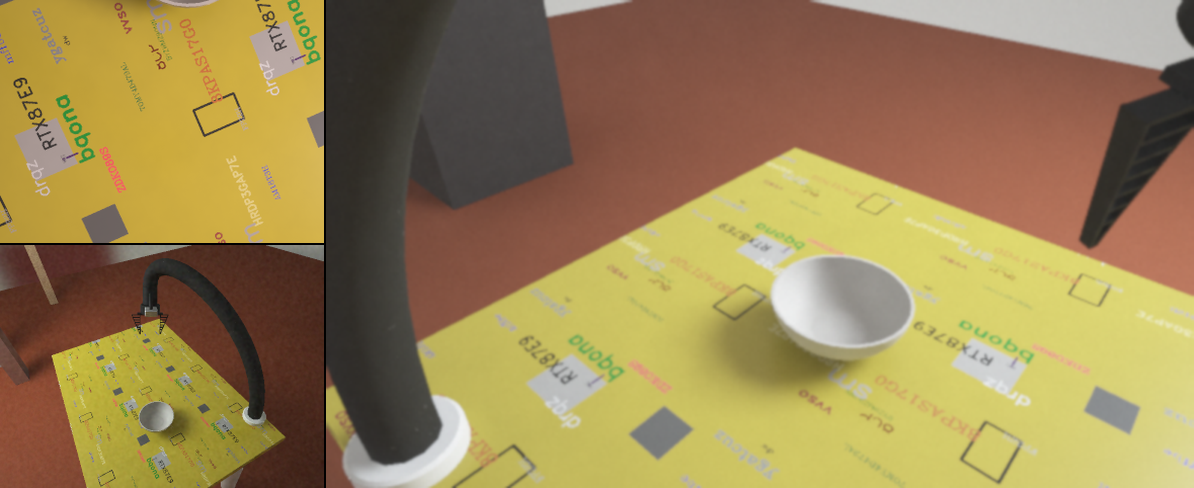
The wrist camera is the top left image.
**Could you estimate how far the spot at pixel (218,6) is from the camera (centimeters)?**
Approx. 40.4 centimeters.

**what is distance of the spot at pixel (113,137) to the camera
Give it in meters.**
Approx. 0.405 meters.

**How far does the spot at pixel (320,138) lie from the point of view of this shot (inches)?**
Approx. 15.9 inches.

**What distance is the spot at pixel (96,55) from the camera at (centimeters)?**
Approx. 40.5 centimeters.

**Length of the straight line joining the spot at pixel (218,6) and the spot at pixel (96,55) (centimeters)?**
Approx. 15.4 centimeters.

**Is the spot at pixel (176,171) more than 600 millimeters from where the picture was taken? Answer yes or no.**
No.

